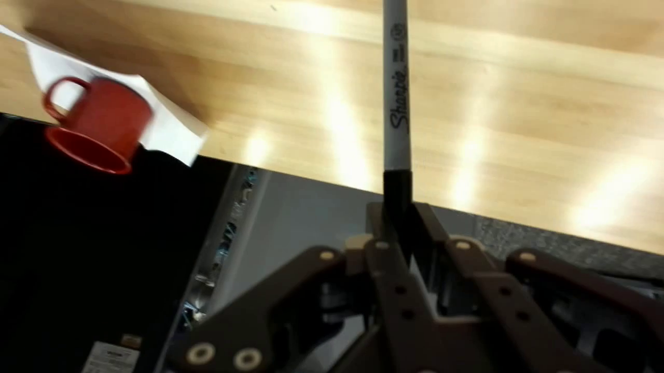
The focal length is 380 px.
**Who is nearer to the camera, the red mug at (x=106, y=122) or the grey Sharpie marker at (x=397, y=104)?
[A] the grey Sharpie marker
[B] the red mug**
A

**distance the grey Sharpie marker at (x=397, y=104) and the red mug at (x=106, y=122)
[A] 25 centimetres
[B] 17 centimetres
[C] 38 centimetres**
C

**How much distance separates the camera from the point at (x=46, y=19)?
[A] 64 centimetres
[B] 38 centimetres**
B

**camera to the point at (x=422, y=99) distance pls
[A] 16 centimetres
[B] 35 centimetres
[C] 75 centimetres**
B

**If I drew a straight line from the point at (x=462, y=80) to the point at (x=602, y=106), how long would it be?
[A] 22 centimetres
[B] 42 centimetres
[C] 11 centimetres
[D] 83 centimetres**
C

